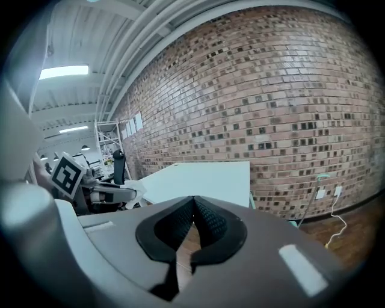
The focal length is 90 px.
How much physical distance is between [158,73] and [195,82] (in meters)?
0.681

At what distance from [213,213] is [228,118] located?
758mm

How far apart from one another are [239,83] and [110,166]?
11.891 feet

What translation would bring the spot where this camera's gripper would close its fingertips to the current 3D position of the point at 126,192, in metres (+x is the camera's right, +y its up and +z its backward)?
(-0.144, -0.038, -0.060)

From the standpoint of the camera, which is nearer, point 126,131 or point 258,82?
point 258,82

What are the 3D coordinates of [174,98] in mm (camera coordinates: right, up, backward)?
(-209, 607, -924)

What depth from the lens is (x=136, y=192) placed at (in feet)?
0.636

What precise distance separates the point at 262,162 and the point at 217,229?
0.770 metres

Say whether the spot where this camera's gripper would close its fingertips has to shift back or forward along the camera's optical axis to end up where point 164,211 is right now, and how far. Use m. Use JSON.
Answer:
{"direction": "back", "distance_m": 0.045}

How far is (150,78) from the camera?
42.27 inches

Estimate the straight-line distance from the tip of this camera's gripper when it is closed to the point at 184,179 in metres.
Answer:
0.496

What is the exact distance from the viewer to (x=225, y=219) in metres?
0.053

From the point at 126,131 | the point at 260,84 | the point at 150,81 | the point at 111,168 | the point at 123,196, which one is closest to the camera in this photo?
the point at 123,196

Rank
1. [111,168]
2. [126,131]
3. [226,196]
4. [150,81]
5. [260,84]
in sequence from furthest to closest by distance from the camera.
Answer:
[111,168]
[126,131]
[150,81]
[260,84]
[226,196]

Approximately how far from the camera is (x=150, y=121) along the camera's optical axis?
1238mm

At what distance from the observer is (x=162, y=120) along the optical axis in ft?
3.595

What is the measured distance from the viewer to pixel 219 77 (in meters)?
0.637

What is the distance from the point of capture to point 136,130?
5.037 feet

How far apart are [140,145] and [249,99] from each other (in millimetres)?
1748

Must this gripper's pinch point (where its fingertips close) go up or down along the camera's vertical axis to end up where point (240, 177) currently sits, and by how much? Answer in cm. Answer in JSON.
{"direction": "down", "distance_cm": 8.8}

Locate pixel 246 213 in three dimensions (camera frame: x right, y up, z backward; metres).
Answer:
(0.040, -0.047, -0.056)

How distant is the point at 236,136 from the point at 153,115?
110.2 cm

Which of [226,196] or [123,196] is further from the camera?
[226,196]

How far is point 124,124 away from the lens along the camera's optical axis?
1.834 m

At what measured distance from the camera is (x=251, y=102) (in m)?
0.570

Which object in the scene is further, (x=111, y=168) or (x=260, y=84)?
(x=111, y=168)

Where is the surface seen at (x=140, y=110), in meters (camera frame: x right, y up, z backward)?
(-0.901, 0.713, -1.340)
